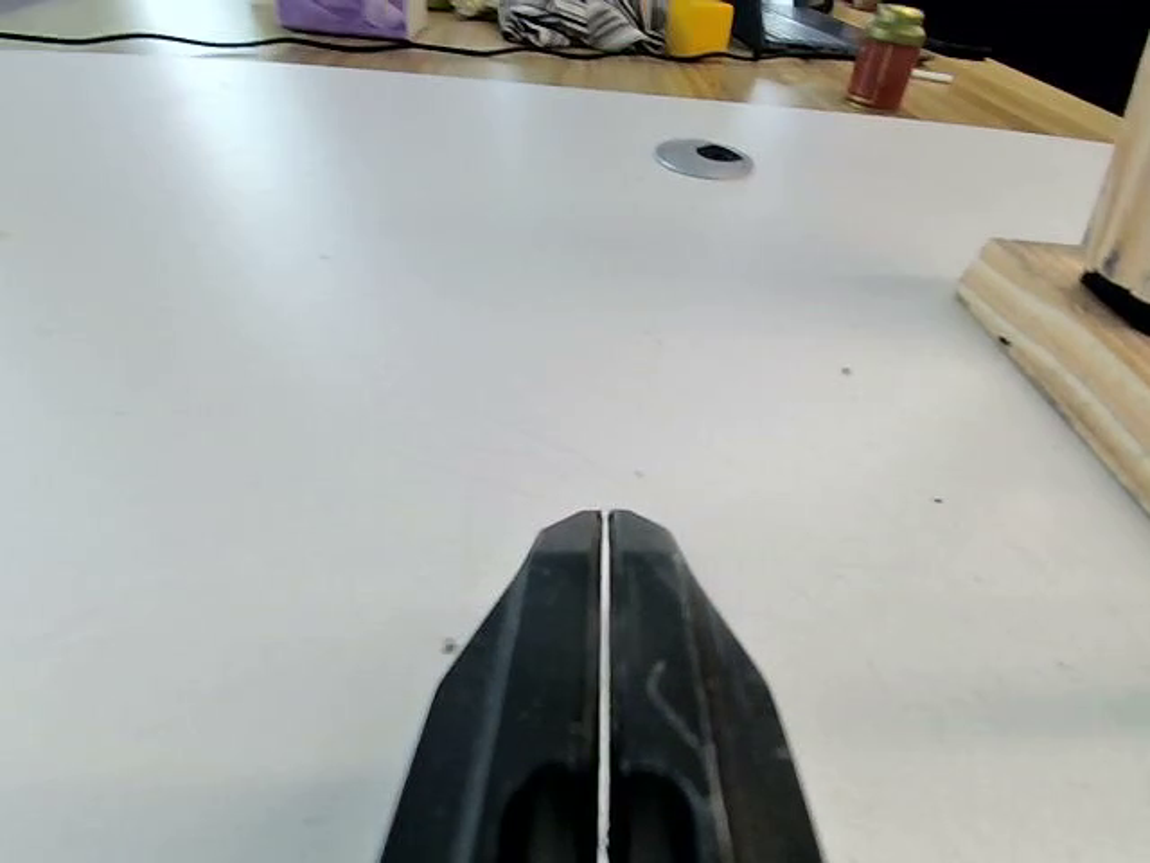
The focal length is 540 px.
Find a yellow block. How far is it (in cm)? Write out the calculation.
Location: (701, 36)
Endpoints: (667, 27), (730, 27)
Size in the image = 730 - 667 = 63 px
True size ≈ 6.6 cm
Depth = focal length × true size / size in the image = 540 × 6.6 / 63 = 56.6 cm
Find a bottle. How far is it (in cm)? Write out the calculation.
Location: (892, 44)
Endpoints: (861, 46), (913, 66)
Size in the image = √((913 - 861)² + (66 - 46)²) = 56 px
True size ≈ 4.9 cm
Depth = focal length × true size / size in the image = 540 × 4.9 / 56 = 47.2 cm
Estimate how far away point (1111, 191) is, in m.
0.196
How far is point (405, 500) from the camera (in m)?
0.146
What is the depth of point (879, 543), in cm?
14.9
